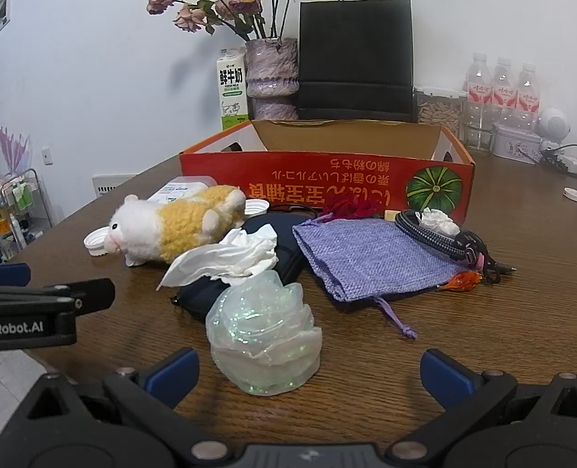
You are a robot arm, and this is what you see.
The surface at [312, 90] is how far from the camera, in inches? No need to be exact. It's roughly 30 inches from the lens.
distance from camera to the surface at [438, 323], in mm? About 219 millimeters.
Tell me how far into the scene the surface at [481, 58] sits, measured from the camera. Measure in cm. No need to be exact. Approximately 62 centimeters.
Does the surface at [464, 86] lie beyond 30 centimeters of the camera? Yes
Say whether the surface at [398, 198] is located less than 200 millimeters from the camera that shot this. No
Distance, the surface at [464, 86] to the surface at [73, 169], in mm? Roughly 1599 millimeters in a straight line.
